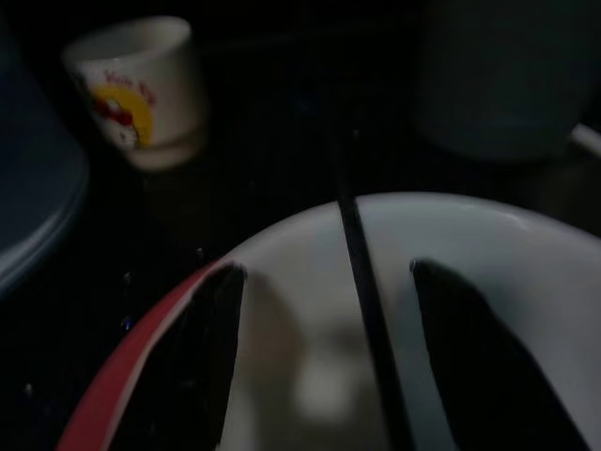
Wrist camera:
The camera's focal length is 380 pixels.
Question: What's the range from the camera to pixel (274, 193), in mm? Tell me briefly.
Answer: The depth of pixel (274, 193) is 254 mm.

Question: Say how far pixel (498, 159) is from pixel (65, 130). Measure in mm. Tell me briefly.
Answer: The distance from pixel (498, 159) to pixel (65, 130) is 318 mm.

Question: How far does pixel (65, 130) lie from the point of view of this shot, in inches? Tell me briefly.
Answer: The distance from the camera to pixel (65, 130) is 11.4 in.

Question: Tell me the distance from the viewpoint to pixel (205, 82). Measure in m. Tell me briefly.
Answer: The depth of pixel (205, 82) is 0.281 m.

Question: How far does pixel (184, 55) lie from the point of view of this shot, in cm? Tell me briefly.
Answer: Pixel (184, 55) sits 24.8 cm from the camera.

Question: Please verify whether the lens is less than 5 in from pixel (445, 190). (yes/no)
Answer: no

